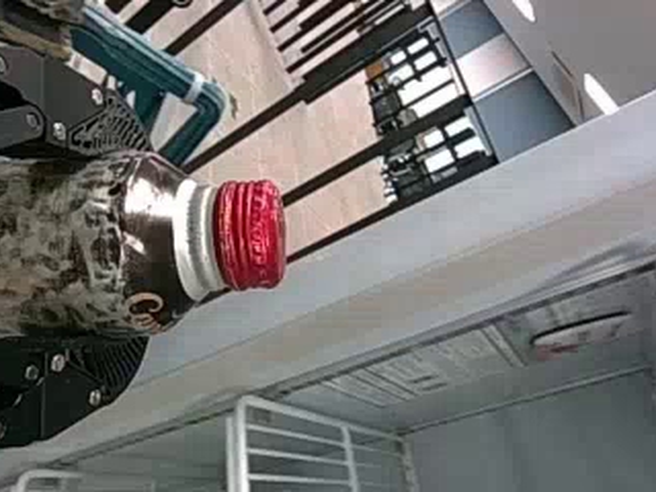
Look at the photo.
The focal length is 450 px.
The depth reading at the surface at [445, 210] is 9.6 inches.
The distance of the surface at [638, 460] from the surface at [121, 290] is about 21.4 inches.
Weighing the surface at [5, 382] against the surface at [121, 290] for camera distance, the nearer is the surface at [5, 382].
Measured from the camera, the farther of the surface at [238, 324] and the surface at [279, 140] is the surface at [279, 140].
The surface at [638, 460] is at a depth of 18.5 inches.
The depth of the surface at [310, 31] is 110.2 inches.
